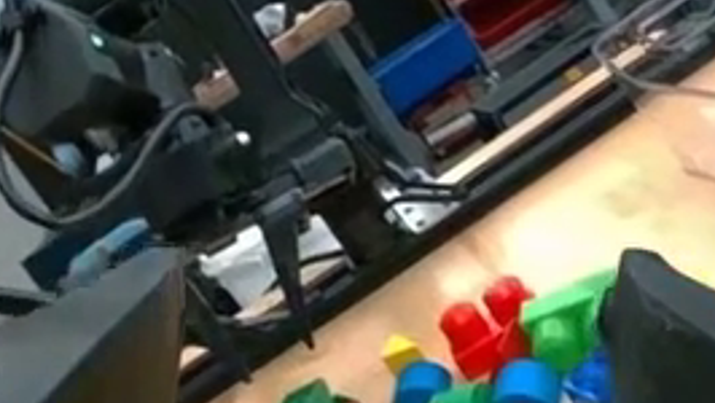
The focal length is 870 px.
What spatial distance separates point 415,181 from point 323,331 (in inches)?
6.53

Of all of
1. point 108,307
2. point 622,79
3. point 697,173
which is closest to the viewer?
point 108,307

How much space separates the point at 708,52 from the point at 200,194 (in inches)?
20.42

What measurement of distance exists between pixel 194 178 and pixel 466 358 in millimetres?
205

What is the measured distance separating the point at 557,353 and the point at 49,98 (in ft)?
0.991

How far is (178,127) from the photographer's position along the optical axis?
46.3cm

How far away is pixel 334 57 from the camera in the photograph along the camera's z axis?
116.97 inches

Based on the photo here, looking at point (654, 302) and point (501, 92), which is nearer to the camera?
point (654, 302)

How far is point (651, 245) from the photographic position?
0.565 meters

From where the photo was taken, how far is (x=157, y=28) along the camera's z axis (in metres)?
0.569

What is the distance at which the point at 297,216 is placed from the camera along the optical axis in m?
0.496

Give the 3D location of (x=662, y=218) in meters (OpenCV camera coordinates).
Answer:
(0.202, 0.011, 0.589)

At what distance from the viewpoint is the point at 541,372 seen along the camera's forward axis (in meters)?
0.483

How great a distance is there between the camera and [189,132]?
1.502 feet

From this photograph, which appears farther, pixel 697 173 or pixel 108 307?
pixel 697 173

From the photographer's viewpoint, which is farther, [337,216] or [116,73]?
[337,216]

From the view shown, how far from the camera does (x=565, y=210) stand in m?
0.693

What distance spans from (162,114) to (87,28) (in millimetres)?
68

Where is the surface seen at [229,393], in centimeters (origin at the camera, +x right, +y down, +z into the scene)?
(-11.4, 16.9, 78.1)

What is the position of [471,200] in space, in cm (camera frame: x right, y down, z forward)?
(10.1, -0.2, 78.7)

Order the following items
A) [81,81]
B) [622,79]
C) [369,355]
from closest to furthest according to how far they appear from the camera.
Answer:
[81,81], [369,355], [622,79]

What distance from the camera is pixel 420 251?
2.576ft

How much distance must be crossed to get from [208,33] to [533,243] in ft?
1.046
